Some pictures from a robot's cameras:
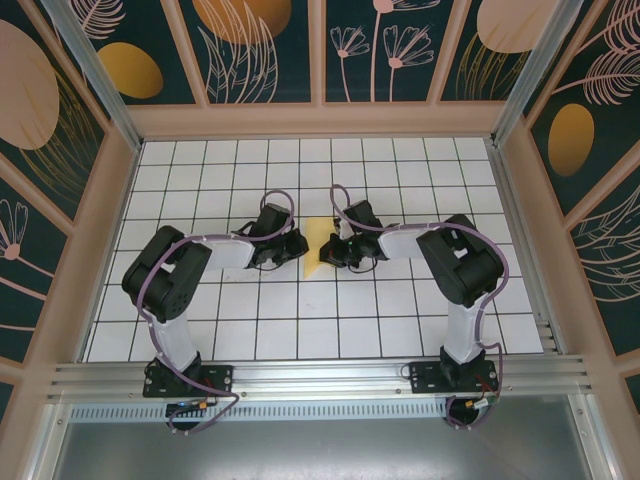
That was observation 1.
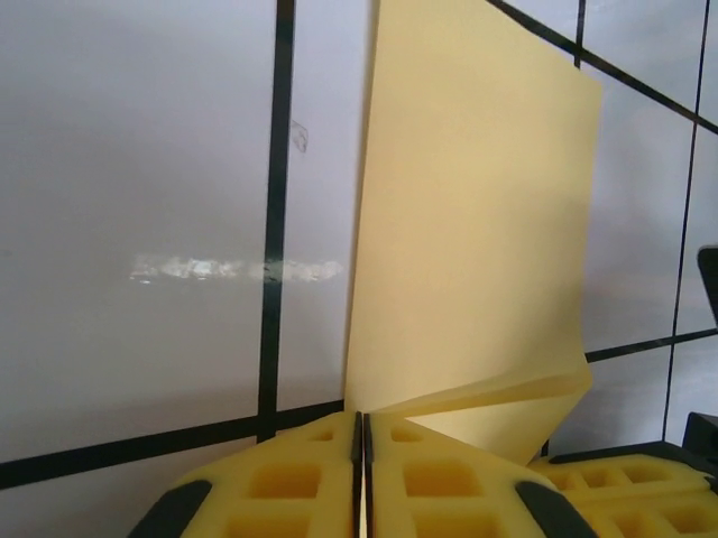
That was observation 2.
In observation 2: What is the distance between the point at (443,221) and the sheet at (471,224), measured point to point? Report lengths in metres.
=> 0.010
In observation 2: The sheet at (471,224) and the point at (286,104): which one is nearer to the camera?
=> point at (286,104)
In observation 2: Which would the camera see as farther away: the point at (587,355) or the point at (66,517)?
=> point at (587,355)
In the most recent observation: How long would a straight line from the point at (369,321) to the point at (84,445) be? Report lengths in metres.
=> 0.057
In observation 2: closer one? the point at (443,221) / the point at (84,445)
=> point at (84,445)
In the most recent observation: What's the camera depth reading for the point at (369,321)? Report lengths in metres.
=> 0.099
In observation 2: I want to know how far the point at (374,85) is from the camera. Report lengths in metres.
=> 0.095
